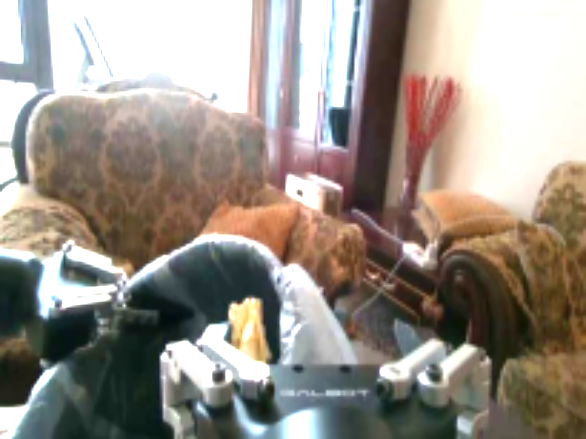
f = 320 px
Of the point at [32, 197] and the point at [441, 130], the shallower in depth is the point at [32, 197].
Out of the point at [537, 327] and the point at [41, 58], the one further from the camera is the point at [41, 58].
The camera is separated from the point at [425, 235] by 1.92 meters.
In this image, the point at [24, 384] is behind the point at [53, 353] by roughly 0.44 meters.
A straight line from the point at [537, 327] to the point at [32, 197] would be 1.89 meters long.
